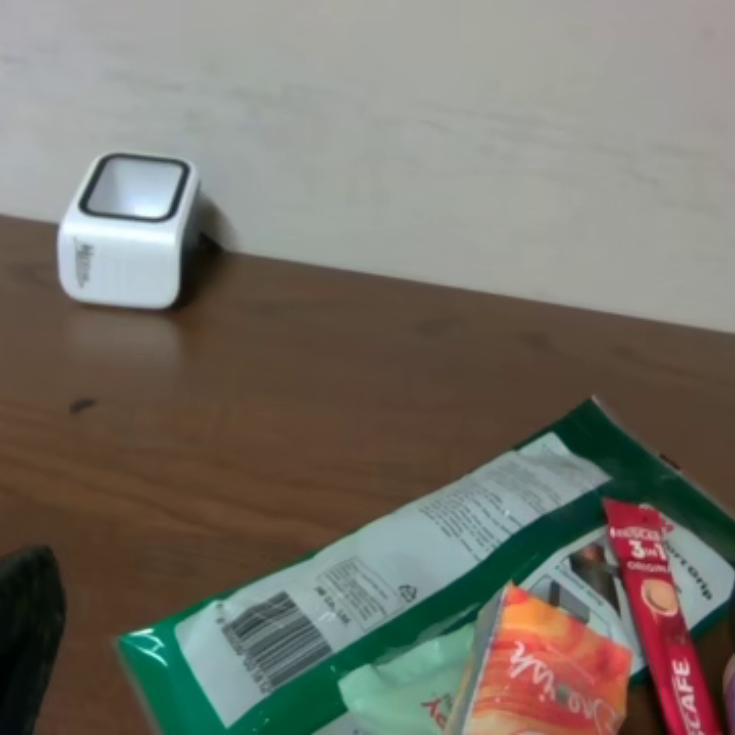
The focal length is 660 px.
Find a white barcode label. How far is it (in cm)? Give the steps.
Position in the image: (276, 640)
Endpoints: (243, 661), (306, 619)
Apparent size = √((306 - 243)² + (661 - 619)²) = 76 px
Physical size ≈ 2.8 cm
Depth = focal length × physical size / apparent size = 660 × 2.8 / 76 = 24.3 cm
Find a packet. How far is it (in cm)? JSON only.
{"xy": [548, 670], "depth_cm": 20.8}
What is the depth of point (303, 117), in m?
0.56
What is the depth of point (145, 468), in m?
0.36
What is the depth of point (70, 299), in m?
0.50
